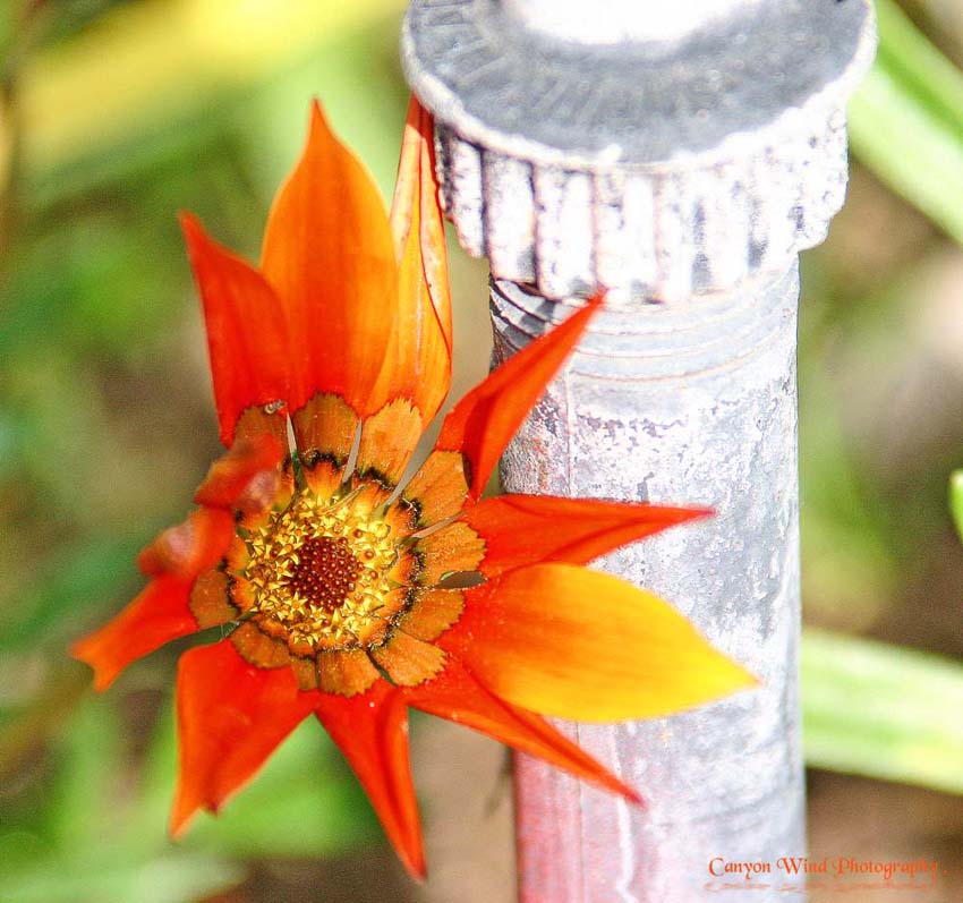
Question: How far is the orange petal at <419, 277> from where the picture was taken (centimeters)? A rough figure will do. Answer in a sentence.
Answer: Relative to the camera, the orange petal at <419, 277> sits at a depth of 19 cm.

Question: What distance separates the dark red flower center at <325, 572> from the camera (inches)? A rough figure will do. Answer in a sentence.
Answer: In this image, the depth of the dark red flower center at <325, 572> is roughly 9 in.

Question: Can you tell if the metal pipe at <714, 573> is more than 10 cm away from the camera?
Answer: yes

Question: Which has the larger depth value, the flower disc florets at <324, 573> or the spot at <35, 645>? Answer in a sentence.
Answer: Out of the flower disc florets at <324, 573> and the spot at <35, 645>, the one further from the camera is the spot at <35, 645>.

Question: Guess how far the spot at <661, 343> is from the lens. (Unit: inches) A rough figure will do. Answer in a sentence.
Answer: From the lens, the spot at <661, 343> is about 7 in away.

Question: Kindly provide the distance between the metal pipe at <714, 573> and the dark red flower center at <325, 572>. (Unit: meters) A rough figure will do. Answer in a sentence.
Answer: The 3D distance between the metal pipe at <714, 573> and the dark red flower center at <325, 572> comes to 0.04 m.

